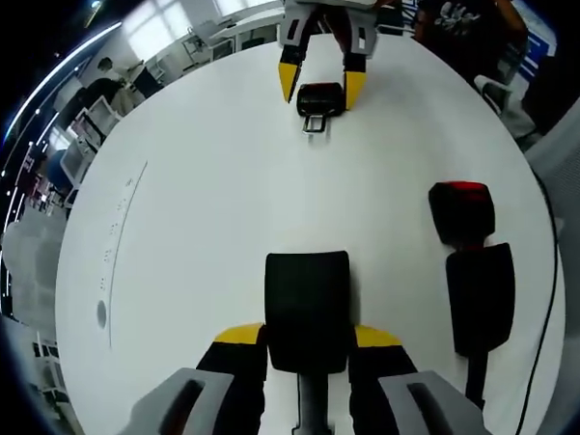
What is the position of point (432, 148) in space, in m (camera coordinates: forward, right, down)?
(0.158, 0.139, -0.071)

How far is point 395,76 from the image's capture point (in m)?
0.22

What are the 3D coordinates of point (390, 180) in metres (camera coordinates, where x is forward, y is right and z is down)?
(0.154, 0.083, -0.031)

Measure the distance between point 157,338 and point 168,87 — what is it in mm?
657

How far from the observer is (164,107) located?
14.07 inches

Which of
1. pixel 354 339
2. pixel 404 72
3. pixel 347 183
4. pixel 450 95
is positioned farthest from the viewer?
pixel 404 72

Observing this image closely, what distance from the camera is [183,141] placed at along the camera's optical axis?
0.25m

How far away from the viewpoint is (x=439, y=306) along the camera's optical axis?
105mm

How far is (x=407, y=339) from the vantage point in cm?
10.3

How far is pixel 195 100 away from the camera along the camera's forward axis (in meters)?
0.31

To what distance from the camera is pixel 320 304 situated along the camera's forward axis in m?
0.10

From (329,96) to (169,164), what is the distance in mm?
216

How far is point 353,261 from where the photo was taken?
0.14 m

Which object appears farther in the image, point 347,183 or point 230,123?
point 230,123

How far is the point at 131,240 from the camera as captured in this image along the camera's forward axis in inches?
7.88

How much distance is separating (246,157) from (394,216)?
0.491ft

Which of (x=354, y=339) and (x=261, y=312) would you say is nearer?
(x=354, y=339)

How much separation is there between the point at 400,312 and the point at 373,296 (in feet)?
0.07

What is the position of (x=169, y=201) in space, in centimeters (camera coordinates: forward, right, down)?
(20.5, -13.9, -2.0)

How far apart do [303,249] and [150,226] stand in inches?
7.20

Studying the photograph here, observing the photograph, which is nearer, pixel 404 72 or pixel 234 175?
pixel 234 175

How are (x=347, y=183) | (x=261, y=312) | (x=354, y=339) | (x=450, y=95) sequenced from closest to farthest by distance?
(x=354, y=339)
(x=261, y=312)
(x=347, y=183)
(x=450, y=95)

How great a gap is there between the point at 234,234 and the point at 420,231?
0.487 feet
